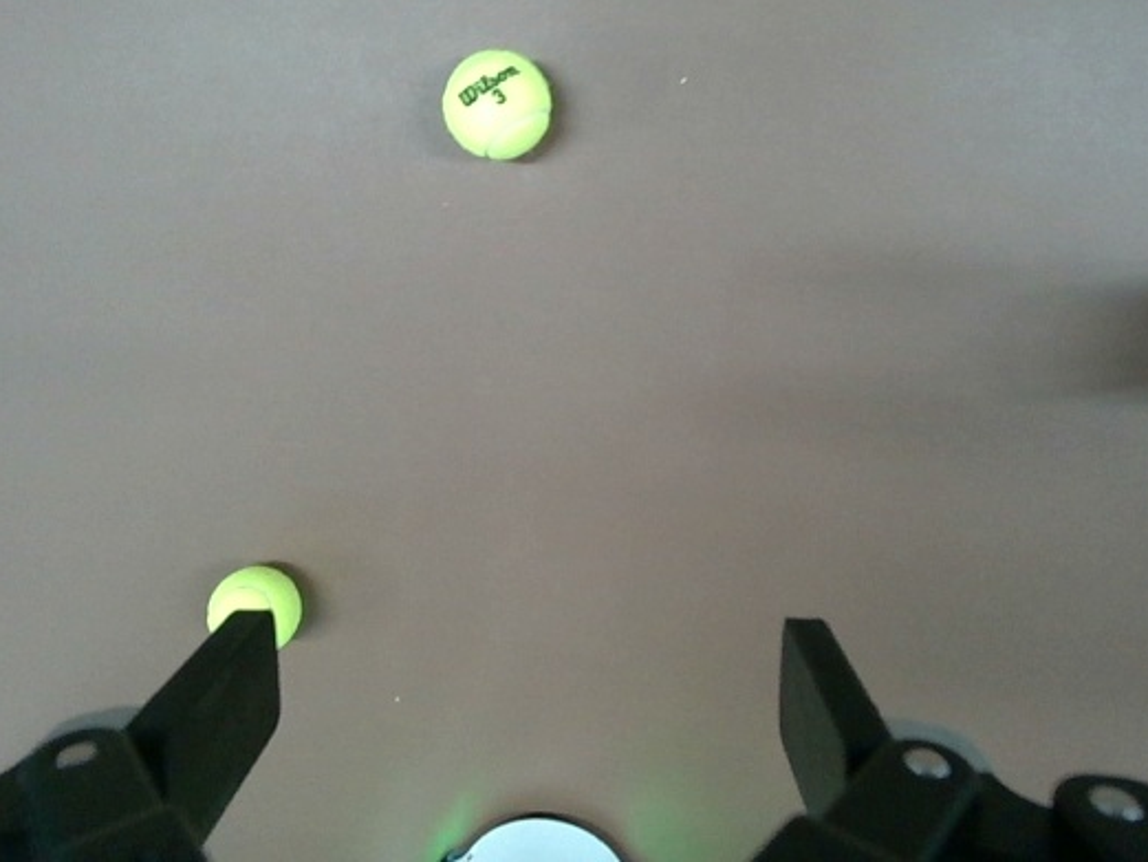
| distance from camera to the ball at <496, 102> (inches) | 21 |
| the ball at <496, 102> est. width (inches) | 3 |
